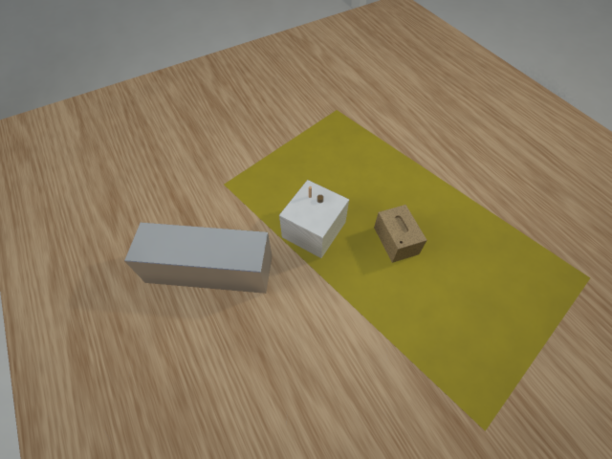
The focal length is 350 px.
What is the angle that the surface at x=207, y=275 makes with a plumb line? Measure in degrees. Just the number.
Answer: 0
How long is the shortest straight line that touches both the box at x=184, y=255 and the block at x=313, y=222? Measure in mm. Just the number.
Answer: 38
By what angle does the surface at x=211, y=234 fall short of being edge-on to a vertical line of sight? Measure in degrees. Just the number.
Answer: 90
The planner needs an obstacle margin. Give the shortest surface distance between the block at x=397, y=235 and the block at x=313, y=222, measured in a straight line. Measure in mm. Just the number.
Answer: 48
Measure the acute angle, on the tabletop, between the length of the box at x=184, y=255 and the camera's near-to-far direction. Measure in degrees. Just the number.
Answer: 84
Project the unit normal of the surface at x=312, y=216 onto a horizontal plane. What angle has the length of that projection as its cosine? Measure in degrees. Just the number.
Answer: 90
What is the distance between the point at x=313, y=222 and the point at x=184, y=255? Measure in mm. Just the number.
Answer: 187
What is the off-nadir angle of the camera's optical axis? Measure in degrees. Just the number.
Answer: 32
